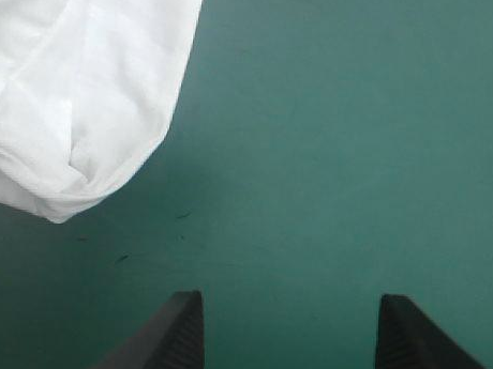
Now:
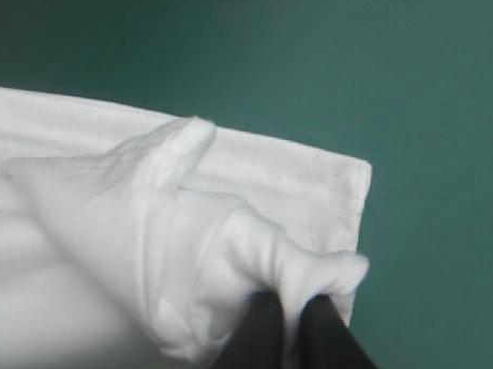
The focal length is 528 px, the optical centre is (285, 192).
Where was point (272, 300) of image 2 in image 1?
on the gripper
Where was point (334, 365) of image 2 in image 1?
on the gripper
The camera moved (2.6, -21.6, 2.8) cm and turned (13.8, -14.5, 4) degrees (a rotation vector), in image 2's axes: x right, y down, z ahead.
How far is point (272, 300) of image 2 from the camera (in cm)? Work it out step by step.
In image 1: it moves with the camera, so can't triangulate
Depth by eye: about 11.4 cm
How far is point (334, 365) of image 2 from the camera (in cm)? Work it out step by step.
In image 1: it moves with the camera, so can't triangulate
Depth by eye: about 8.7 cm
